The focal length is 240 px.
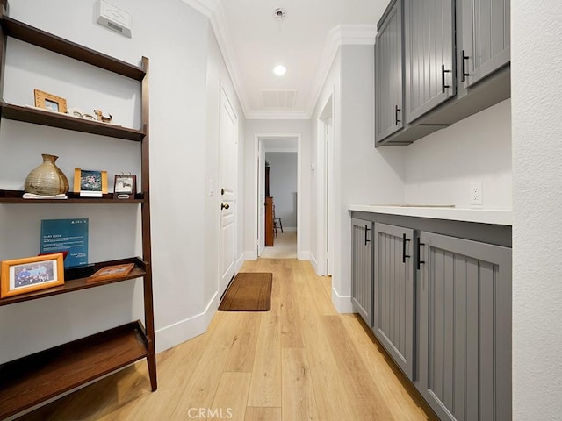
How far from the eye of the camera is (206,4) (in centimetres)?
174

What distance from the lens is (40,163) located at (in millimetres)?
1127

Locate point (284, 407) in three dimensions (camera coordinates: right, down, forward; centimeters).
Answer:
(2, 92, 112)

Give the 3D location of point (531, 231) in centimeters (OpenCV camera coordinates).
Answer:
(55, 5, 53)

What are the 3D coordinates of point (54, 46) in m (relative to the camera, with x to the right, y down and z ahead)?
(-1.05, -0.76, 1.12)

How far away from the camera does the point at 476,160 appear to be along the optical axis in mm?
1367

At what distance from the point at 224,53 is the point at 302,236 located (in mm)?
2776

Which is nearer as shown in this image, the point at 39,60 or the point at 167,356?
the point at 39,60

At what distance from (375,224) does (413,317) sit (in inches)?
24.5

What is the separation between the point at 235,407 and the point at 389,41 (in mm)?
2526

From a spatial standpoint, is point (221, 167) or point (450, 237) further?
point (221, 167)

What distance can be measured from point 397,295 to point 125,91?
6.26 feet

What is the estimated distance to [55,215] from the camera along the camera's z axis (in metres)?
1.17

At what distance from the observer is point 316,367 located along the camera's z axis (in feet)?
4.59

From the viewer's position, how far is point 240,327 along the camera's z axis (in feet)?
6.09

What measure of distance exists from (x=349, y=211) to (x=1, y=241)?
6.89 feet

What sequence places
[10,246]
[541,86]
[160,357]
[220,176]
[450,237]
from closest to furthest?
[541,86] → [450,237] → [10,246] → [160,357] → [220,176]

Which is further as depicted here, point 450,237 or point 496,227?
point 450,237

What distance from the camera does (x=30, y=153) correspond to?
43.3 inches

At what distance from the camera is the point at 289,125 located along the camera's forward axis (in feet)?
13.1

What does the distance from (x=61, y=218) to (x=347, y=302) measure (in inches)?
80.3

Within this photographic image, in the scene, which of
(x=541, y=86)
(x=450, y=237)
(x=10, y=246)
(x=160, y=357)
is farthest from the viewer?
(x=160, y=357)

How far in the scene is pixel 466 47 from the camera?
1.10 m
